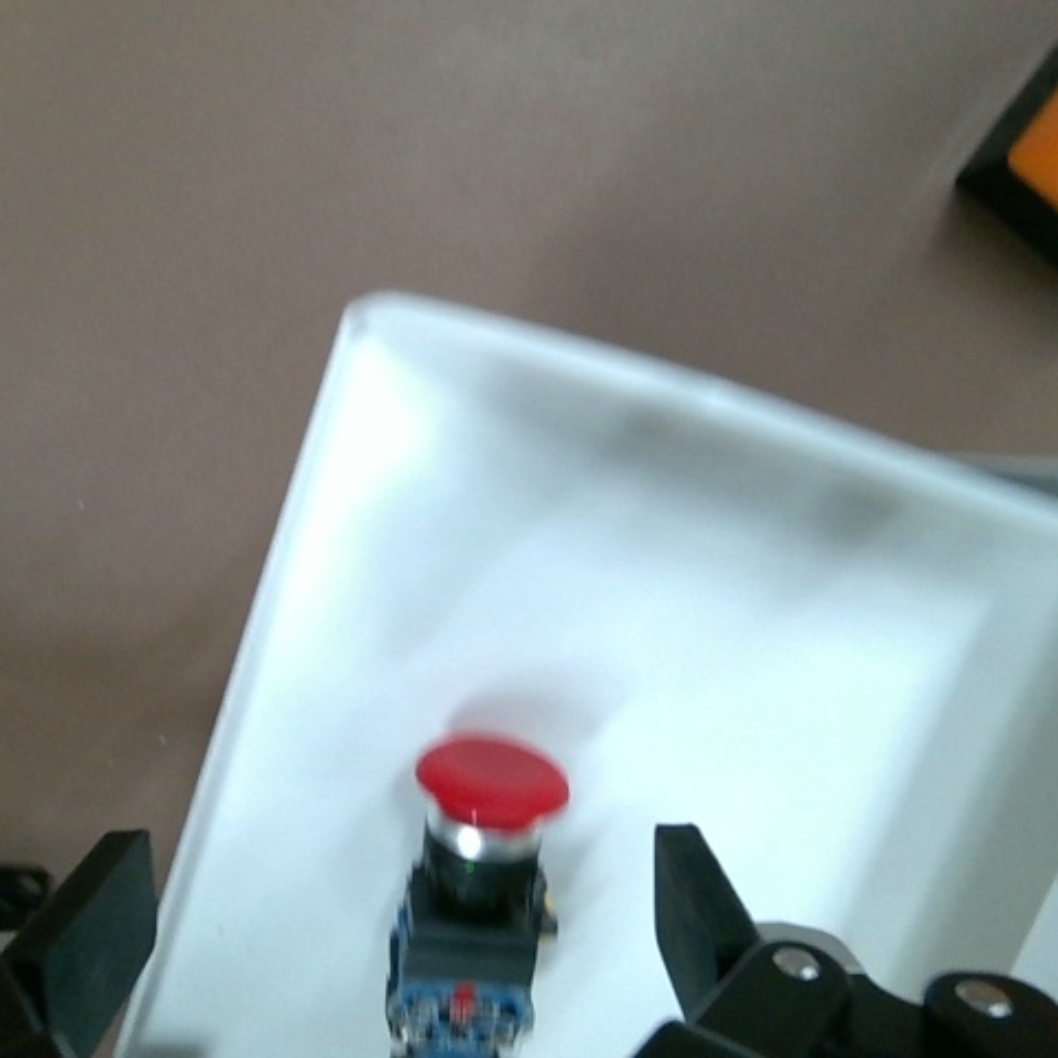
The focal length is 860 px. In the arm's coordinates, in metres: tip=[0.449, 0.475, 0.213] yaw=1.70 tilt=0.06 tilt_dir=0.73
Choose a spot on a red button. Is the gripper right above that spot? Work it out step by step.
Red button: pixel (486, 781)
Spot straight below the gripper: (407, 725)
Error right in the picture ≈ 0.019 m
Error up in the picture ≈ -0.007 m
Picture right, in the arm's axes = (cos(yaw), sin(yaw)) = (cos(1.70), sin(1.70)) = (-0.129, 0.992)
Picture up, in the arm's axes = (-sin(yaw), cos(yaw)) = (-0.992, -0.129)
Move = error right × picture right + error up × picture up = 0.019 × (-0.129, 0.992) + (-0.007) × (-0.992, -0.129) = (0.004, 0.020) m
New position = tip + move = (0.449, 0.475) + (0.004, 0.020) = (0.453, 0.495) m
Distance to move = √(0.004² + 0.020²) = 0.02040 m
Lined up (within 0.02 m)? 0.02040 ≥ 0.02, so no
